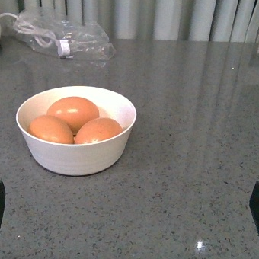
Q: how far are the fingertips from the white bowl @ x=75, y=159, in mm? ~171 mm
